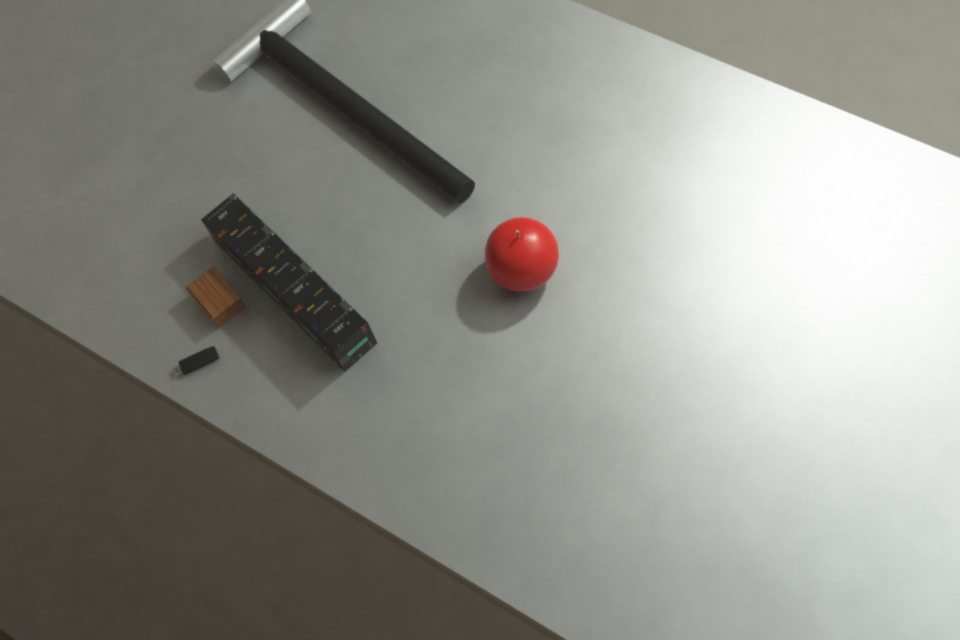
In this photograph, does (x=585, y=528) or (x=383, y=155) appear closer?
(x=585, y=528)

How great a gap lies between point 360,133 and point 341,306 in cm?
21.2

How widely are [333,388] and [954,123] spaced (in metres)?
1.188

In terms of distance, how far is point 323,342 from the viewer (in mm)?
998

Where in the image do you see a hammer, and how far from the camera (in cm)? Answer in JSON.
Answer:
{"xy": [337, 95], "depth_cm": 112.9}

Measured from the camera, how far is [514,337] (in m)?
1.023

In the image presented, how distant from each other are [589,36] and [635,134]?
124 mm

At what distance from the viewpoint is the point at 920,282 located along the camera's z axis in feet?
3.281

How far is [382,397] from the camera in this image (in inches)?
39.87

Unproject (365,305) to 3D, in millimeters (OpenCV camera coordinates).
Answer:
(-102, -13, 1054)

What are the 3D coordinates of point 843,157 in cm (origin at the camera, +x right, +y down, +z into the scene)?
(32.7, -14.6, 106.2)

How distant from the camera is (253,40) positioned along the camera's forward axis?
1.170 metres

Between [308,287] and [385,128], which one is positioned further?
[385,128]

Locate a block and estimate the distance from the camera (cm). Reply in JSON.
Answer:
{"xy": [216, 297], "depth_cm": 105.1}

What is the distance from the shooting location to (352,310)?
1003 millimetres

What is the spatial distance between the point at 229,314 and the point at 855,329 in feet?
1.780

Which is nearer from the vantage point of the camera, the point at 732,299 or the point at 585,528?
the point at 585,528

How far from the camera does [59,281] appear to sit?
43.43 inches

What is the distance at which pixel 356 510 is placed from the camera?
0.971 m
